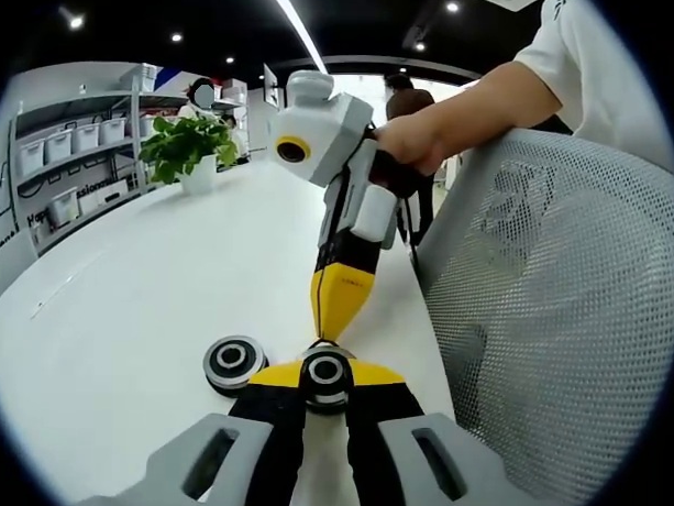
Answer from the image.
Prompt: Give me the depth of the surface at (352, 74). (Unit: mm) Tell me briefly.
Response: 4326 mm, roughly.

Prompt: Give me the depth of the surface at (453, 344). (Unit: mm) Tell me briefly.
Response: 162 mm, roughly.

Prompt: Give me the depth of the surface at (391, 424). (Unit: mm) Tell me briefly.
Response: 55 mm, roughly.

